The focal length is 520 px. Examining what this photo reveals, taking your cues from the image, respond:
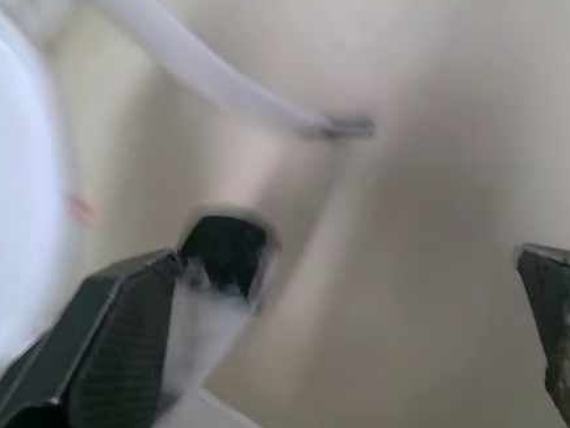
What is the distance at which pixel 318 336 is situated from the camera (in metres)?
0.131

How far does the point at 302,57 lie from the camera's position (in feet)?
0.567

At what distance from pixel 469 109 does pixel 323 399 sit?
88mm

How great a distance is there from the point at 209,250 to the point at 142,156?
82mm

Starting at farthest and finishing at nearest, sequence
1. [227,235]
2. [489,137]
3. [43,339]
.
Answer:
[489,137] → [227,235] → [43,339]

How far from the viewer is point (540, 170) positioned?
0.129 meters

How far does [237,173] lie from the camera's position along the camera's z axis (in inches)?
6.36

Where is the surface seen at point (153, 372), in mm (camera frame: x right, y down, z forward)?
(-22, 26, 84)

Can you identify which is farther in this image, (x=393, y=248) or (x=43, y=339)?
(x=393, y=248)

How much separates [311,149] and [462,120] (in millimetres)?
44

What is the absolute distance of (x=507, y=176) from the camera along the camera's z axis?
5.17 inches

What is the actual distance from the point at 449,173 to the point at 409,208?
0.57 inches

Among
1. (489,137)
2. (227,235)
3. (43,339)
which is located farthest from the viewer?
(489,137)

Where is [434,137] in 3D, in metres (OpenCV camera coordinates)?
(0.042, -0.022, 0.144)

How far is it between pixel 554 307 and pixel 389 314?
0.048 m

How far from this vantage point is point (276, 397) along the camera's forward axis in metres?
0.125

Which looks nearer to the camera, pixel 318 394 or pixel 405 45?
pixel 318 394

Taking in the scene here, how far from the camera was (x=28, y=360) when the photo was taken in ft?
0.209

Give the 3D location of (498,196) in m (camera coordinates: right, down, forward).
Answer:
(0.055, -0.004, 0.130)

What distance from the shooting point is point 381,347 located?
12.4cm

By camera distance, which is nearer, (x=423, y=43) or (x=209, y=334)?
(x=209, y=334)

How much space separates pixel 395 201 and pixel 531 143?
0.038m

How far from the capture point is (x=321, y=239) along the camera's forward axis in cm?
14.3
